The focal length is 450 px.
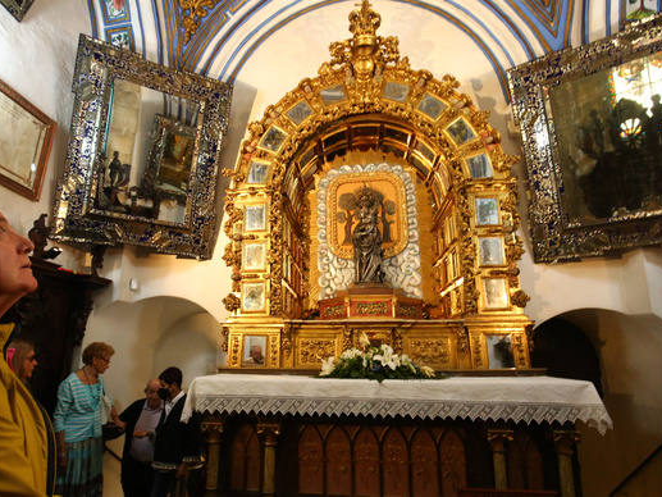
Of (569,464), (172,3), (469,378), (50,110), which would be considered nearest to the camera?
(569,464)

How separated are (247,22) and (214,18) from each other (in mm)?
605

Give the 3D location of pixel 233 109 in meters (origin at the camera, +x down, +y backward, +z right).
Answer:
(-2.54, -8.08, -1.78)

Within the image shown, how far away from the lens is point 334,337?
6206mm

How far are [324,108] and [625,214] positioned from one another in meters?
4.50

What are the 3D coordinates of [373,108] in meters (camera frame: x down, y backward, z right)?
(-2.19, -7.00, 0.66)

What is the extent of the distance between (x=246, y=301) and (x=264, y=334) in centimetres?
53

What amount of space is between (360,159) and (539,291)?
372 centimetres

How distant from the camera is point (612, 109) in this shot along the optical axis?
638 cm

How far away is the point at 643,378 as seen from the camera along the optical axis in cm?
651

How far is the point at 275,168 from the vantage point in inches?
264

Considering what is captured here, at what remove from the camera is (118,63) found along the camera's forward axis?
6601 mm

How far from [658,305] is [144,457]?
6515 mm

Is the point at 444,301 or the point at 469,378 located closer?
the point at 469,378

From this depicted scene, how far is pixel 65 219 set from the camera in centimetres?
602

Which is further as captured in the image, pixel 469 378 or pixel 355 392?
pixel 469 378

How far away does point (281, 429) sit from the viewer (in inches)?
173

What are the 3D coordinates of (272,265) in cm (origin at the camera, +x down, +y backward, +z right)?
(24, -623, -83)

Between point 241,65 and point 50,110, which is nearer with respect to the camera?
point 50,110

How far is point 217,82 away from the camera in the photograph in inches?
291

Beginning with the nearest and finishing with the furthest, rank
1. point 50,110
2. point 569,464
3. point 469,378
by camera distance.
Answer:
point 569,464, point 469,378, point 50,110

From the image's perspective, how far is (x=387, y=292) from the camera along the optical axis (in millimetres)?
6443

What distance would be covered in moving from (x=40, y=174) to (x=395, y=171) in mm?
5563
